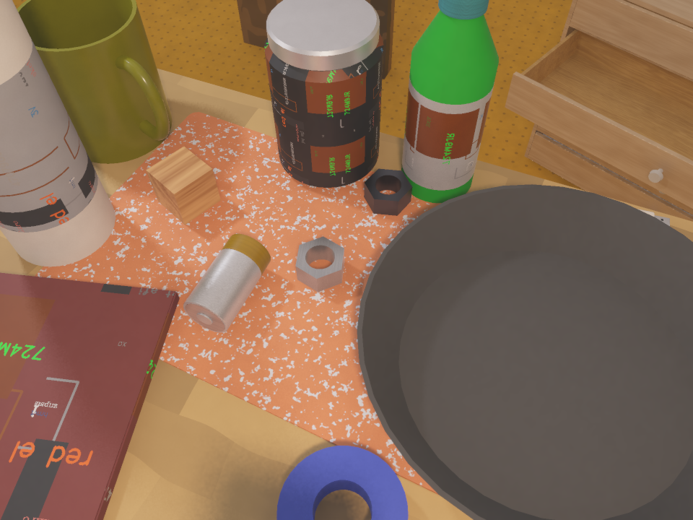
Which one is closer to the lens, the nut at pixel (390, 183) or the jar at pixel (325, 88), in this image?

The jar

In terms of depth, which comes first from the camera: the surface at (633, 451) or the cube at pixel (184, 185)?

The surface at (633, 451)

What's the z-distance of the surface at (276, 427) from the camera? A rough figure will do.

371 millimetres

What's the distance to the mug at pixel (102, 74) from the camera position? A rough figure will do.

441 millimetres

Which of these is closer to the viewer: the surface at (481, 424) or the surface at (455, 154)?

The surface at (481, 424)

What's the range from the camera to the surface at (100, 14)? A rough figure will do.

493 millimetres

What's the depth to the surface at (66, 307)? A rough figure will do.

411 millimetres

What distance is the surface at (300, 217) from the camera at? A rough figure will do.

468 millimetres

